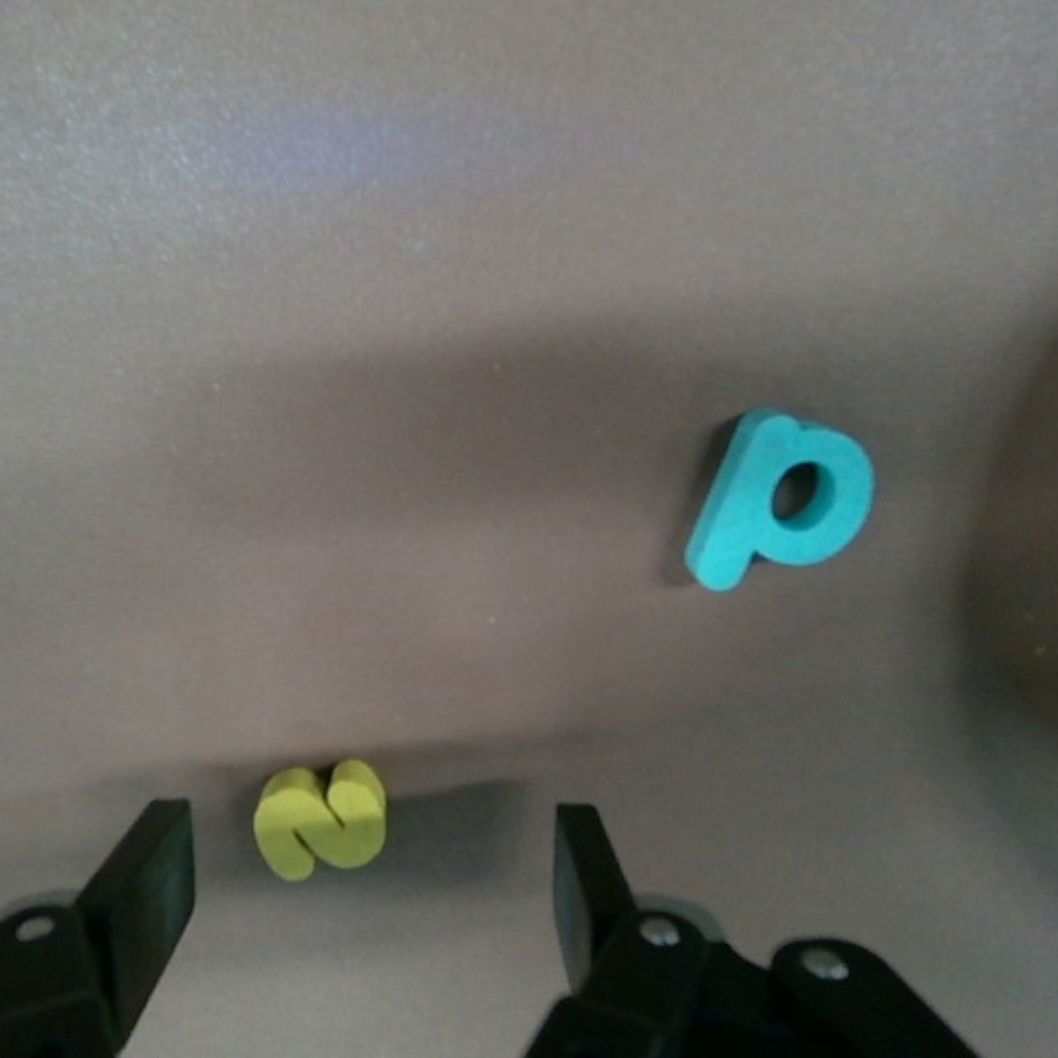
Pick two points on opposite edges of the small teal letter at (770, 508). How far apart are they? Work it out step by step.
True span ≈ 2.5 cm
Endpoints: (712, 484), (849, 541)
Span in the image = √((849 − 712)² + (541 − 484)²) = 148 px
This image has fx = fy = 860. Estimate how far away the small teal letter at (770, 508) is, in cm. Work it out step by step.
Depth = focal length × true span ÷ span in the image = 860 × 2.5 ÷ 148 = 14.5 cm
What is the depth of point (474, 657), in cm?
15.9
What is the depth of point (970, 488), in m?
0.150
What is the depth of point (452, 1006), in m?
0.181
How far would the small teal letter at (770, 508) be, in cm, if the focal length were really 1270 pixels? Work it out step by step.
Depth = focal length × true span ÷ span in the image = 1270 × 2.5 ÷ 148 = 21.5 cm
